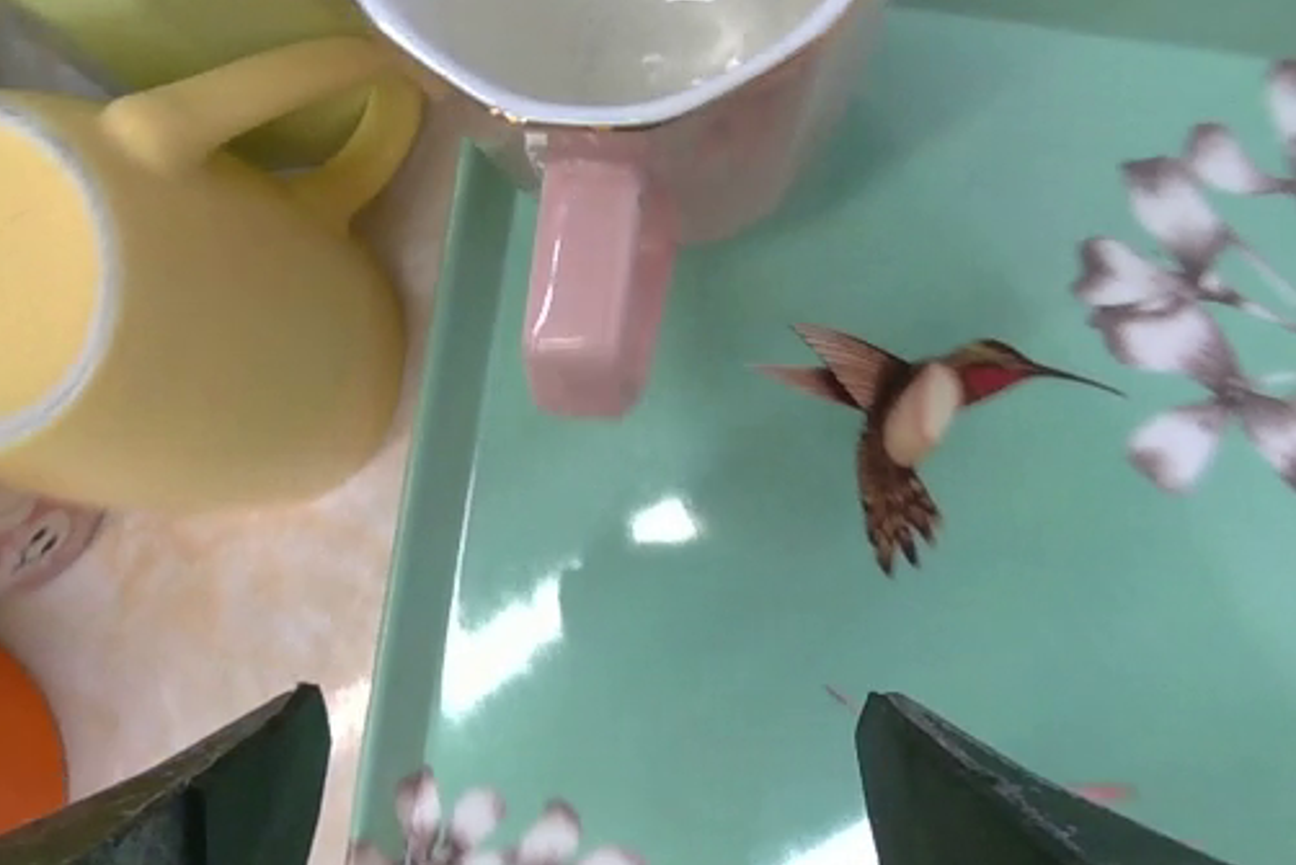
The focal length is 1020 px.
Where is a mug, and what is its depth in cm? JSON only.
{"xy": [65, 298], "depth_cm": 15.7}
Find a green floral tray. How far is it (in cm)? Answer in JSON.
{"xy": [1144, 171], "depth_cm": 22.9}
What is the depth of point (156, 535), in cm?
26.7
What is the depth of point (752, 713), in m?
0.25
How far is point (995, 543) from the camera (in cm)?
24.0
